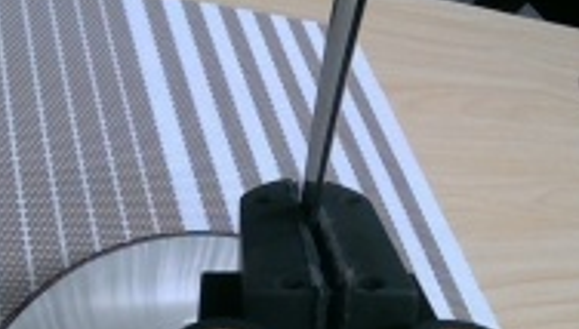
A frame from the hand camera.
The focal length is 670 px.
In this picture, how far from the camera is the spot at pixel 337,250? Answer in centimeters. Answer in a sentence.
The spot at pixel 337,250 is at a depth of 8.8 cm.
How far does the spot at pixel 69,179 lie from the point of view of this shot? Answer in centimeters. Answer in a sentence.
The estimated depth of the spot at pixel 69,179 from the camera is 25.4 cm.
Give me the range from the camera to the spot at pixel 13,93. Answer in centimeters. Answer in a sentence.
The spot at pixel 13,93 sits 26.7 cm from the camera.
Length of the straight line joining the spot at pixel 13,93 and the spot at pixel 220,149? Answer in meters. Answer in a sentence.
The vector from the spot at pixel 13,93 to the spot at pixel 220,149 has a length of 0.092 m.
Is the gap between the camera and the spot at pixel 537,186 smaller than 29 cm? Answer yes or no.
no
